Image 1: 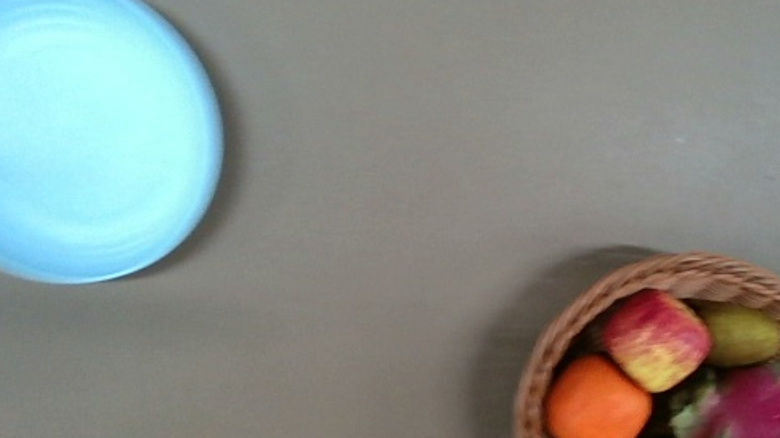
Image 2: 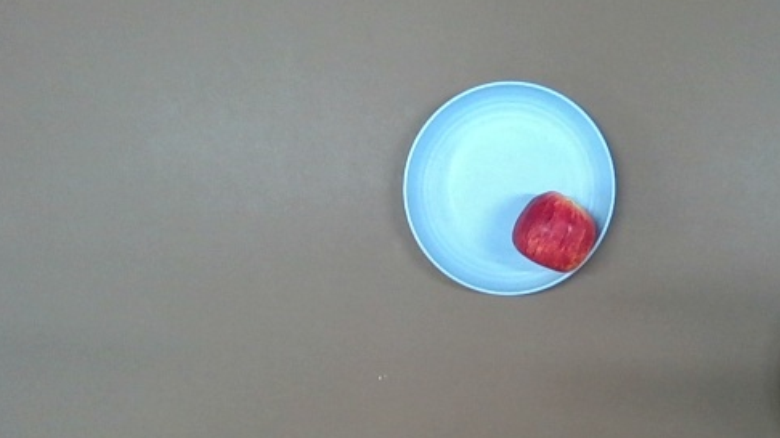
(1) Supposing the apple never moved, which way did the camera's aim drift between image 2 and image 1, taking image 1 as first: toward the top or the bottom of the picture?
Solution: the bottom
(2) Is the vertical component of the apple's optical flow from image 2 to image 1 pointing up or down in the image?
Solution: down
